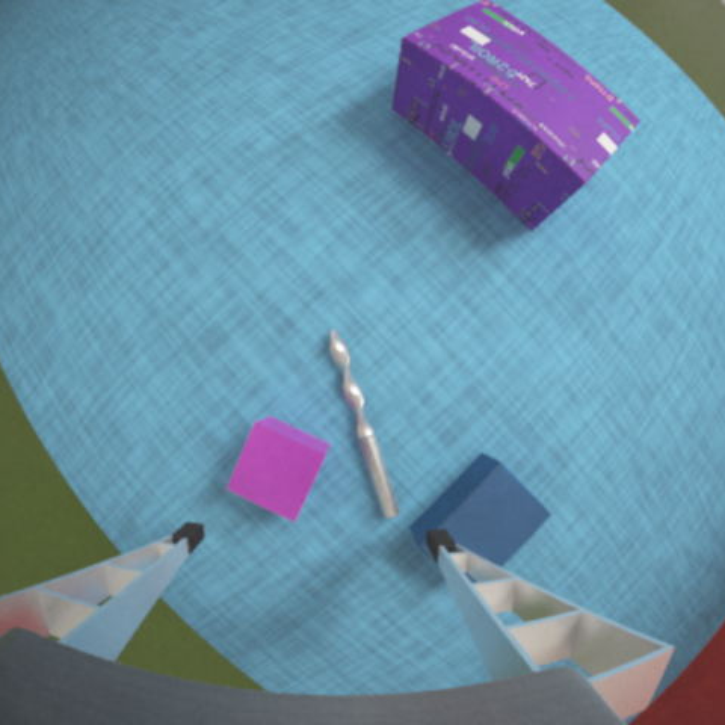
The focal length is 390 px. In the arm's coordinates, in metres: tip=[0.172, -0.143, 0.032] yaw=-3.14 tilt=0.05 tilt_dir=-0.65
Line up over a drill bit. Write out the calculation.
Drill bit: at (364, 429)
Going straight down, the gripper lands at: (321, 508)
Error right in the picture: about 0.022 m
Error up in the picture: about 0.044 m
Picture right, in the arm's axes = (cos(yaw), sin(yaw)) = (cos(-3.14), sin(-3.14)) = (-1.000, -0.002)
Picture up, in the arm's axes = (-sin(yaw), cos(yaw)) = (0.002, -1.000)
Move = error right * picture right + error up * picture up = 0.022 * (-1.000, -0.002) + 0.044 * (0.002, -1.000) = (-0.022, -0.044) m
Goal = tip + move = (0.172, -0.143) + (-0.022, -0.044) = (0.150, -0.187) m
Length of the move = sqrt((-0.022)^2 + (-0.044)^2) = 0.049 m
Lined up to begin with (within 0.02 m)? 0.049 >= 0.02, so no
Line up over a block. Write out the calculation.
Block: at (484, 512)
Going straight down, the gripper lands at: (321, 508)
Error right in the picture: about 0.078 m
Error up in the picture: about 0.007 m
Picture right, in the arm's axes = (cos(yaw), sin(yaw)) = (cos(-3.14), sin(-3.14)) = (-1.000, -0.002)
Picture up, in the arm's axes = (-sin(yaw), cos(yaw)) = (0.002, -1.000)
Move = error right * picture right + error up * picture up = 0.078 * (-1.000, -0.002) + 0.007 * (0.002, -1.000) = (-0.078, -0.007) m
Goal = tip + move = (0.172, -0.143) + (-0.078, -0.007) = (0.094, -0.150) m
Length of the move = sqrt((-0.078)^2 + (-0.007)^2) = 0.078 m
Lined up to begin with (within 0.02 m)? 0.078 >= 0.02, so no
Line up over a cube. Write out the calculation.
Cube: at (278, 467)
Going straight down, the gripper lands at: (321, 508)
Error right in the picture: about -0.017 m
Error up in the picture: about 0.029 m
Picture right, in the arm's axes = (cos(yaw), sin(yaw)) = (cos(-3.14), sin(-3.14)) = (-1.000, -0.002)
Picture up, in the arm's axes = (-sin(yaw), cos(yaw)) = (0.002, -1.000)
Move = error right * picture right + error up * picture up = -0.017 * (-1.000, -0.002) + 0.029 * (0.002, -1.000) = (0.017, -0.029) m
Goal = tip + move = (0.172, -0.143) + (0.017, -0.029) = (0.189, -0.172) m
Length of the move = sqrt(0.017^2 + (-0.029)^2) = 0.034 m
Lined up to begin with (within 0.02 m)? 0.034 >= 0.02, so no
